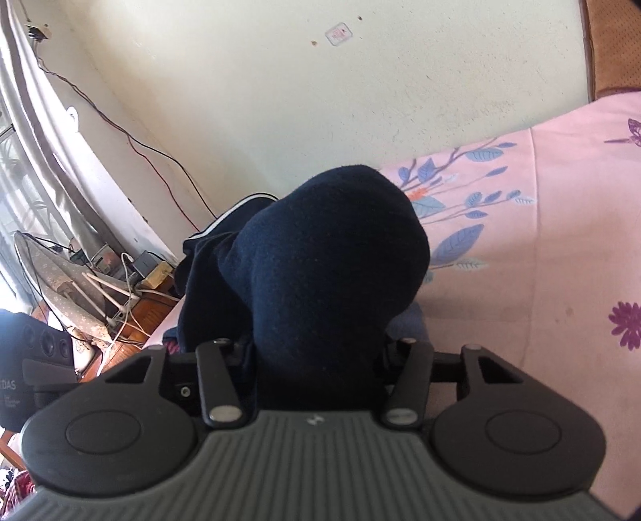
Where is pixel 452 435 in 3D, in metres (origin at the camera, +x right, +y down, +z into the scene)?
(0.028, 0.036, 0.054)

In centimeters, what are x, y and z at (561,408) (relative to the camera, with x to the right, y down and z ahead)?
(6.3, 3.6, 5.4)

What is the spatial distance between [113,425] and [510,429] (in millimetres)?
91

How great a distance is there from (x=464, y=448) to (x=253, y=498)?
4.3 cm

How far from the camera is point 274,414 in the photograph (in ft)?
0.205

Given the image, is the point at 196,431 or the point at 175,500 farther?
the point at 196,431

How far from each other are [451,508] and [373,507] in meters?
0.014

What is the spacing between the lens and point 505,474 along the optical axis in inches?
1.57

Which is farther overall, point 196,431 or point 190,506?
point 196,431

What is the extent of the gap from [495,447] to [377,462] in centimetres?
2.6

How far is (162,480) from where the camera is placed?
3.9 cm

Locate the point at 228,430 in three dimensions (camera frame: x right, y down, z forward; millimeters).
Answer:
(-21, 35, 57)

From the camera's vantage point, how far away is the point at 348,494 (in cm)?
4.2

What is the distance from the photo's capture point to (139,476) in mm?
39

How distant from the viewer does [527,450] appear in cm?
4.4

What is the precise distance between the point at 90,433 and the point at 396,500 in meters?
0.066

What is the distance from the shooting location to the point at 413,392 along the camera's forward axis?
0.072 metres

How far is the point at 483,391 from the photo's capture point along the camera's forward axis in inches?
2.62

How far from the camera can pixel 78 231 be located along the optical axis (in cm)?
76.3
